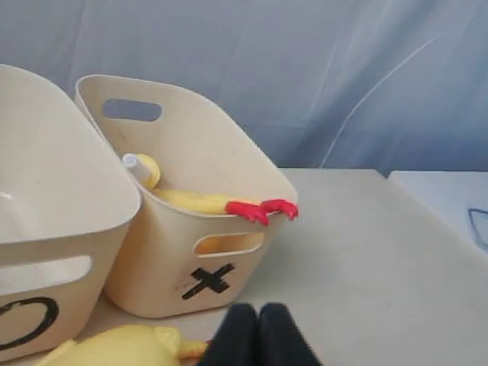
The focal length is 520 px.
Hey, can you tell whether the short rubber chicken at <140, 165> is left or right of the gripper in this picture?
left
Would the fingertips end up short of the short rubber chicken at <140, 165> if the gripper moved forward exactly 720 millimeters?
nope
